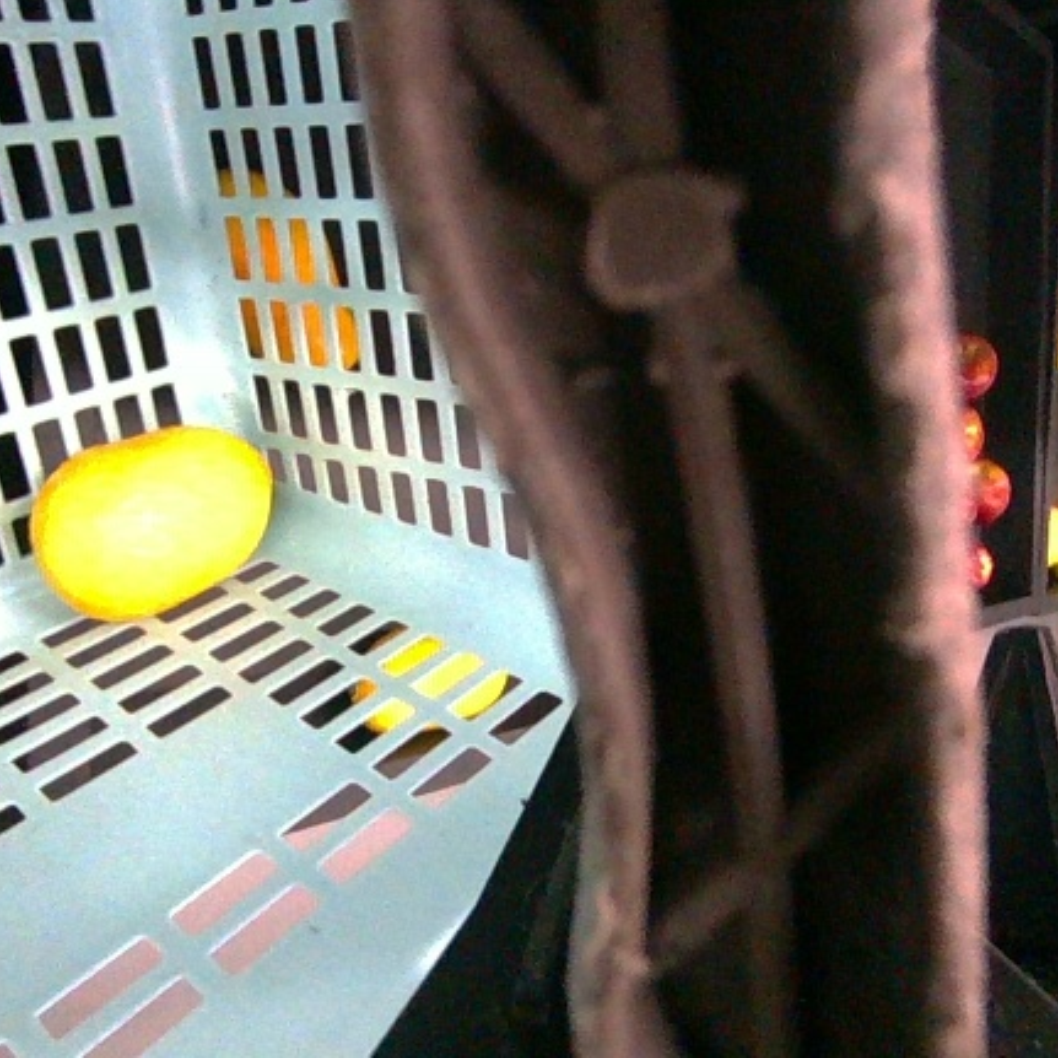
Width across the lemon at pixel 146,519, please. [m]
I'd estimate 0.072 m.

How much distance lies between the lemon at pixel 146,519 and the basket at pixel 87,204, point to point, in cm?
The distance is about 9.9 cm.

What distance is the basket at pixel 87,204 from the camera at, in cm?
It's 30.0 cm away.

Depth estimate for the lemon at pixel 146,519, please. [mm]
Approximately 296 mm.

